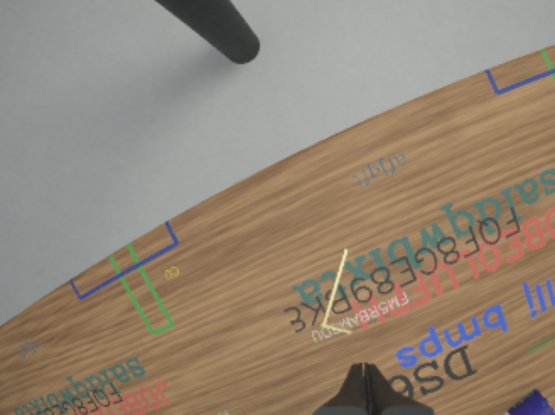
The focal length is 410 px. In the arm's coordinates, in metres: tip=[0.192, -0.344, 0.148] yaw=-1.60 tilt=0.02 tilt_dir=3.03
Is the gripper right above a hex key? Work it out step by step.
Hex key: at (333, 296)
Where the gripper would land: (354, 296)
Offset right in the image ~ -0.014 m
Offset up in the image ~ 0.002 m
Image right, in the arm's axes = (cos(yaw), sin(yaw)) = (cos(-1.60), sin(-1.60)) = (-0.029, -1.000)
Image up, in the arm's axes = (-sin(yaw), cos(yaw)) = (1.000, -0.029)
Move = offset right * image right + offset up * image up = -0.014 * (-0.029, -1.000) + 0.002 * (1.000, -0.029) = (0.002, 0.014) m
New position = tip + move = (0.192, -0.344) + (0.002, 0.014) = (0.194, -0.330) m
Distance to move = sqrt(0.002**2 + 0.014**2) = 0.014 m
Lined up (within 0.02 m)? 0.014 < 0.02, so yes
